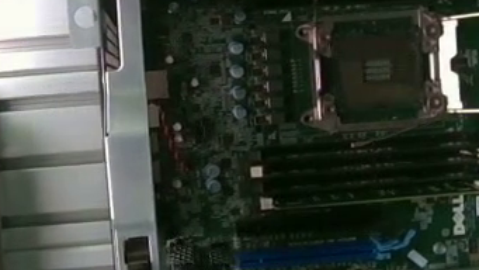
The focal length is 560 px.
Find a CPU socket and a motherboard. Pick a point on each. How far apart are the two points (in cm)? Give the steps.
CPU socket: pixel (374, 59), depth ≈ 35.7 cm
Motherboard: pixel (371, 101), depth ≈ 35.7 cm
Gap in the image plane ≈ 2.7 cm
Depth gap = 35.7 − 35.7 = 0.0 cm
Total distance = √(gap in the image plane² + depth gap²) = √(2.7² + 0.0²) = 2.7 cm
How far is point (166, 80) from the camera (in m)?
0.327
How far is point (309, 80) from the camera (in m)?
0.356
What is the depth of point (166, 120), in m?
0.352
